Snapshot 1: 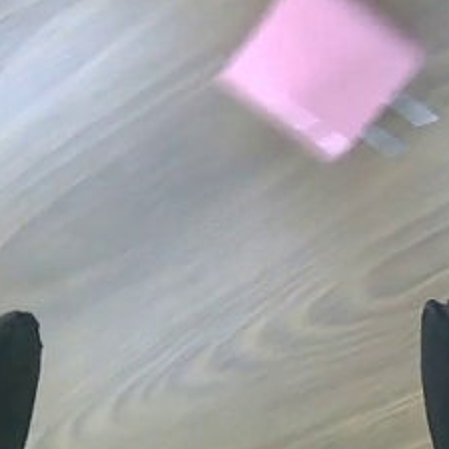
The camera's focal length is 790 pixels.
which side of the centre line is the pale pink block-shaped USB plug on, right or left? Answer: right
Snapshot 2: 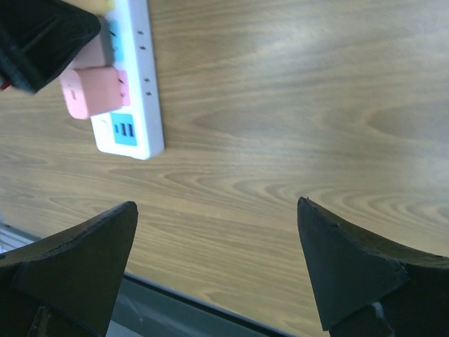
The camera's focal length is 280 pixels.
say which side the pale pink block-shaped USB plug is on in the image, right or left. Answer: left
